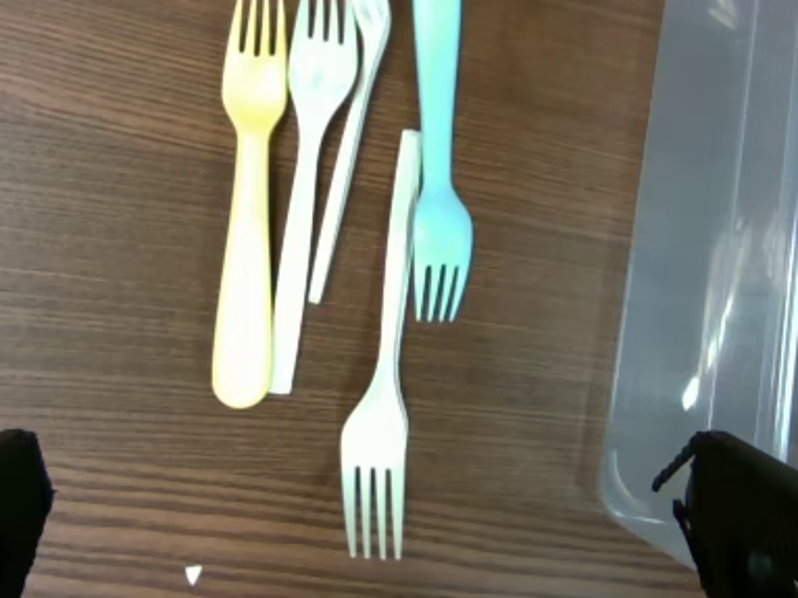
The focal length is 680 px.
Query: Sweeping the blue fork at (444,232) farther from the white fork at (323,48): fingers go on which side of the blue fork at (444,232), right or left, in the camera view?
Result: left
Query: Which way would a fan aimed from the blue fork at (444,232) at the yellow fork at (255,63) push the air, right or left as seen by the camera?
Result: left
